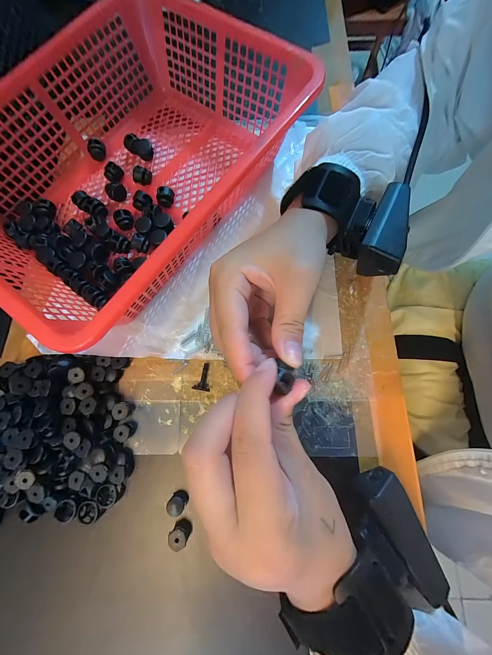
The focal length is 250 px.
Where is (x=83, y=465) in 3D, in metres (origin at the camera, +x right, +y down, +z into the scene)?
(-0.128, 0.108, 0.197)

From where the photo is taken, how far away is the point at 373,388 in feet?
0.697

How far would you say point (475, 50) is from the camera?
0.185 m

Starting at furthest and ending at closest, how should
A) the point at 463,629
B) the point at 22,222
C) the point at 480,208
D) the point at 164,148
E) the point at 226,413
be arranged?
1. the point at 164,148
2. the point at 22,222
3. the point at 480,208
4. the point at 463,629
5. the point at 226,413

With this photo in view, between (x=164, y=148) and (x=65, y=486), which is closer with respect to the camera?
(x=65, y=486)

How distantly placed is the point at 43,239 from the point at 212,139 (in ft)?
0.665

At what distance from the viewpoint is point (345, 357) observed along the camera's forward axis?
0.720 ft

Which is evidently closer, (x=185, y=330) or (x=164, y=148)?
(x=185, y=330)

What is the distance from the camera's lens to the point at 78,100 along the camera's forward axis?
0.246m

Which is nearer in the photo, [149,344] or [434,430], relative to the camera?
[149,344]

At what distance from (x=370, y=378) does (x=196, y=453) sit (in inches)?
6.61

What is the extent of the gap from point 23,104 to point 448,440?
53.5 centimetres

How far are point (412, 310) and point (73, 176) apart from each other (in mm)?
423

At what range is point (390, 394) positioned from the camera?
21.0cm

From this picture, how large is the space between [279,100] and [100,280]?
236mm

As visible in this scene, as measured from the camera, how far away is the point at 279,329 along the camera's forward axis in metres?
0.145

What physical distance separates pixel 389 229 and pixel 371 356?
0.104m

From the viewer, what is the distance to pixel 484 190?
20.7cm

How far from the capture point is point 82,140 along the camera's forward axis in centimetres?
26.5

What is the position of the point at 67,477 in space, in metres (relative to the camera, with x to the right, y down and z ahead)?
(-0.138, 0.116, 0.194)

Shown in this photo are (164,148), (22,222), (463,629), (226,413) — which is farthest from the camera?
(164,148)

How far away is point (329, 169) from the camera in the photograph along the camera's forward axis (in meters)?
0.176

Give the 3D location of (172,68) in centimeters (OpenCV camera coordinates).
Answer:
(-7.9, -28.0, 27.1)
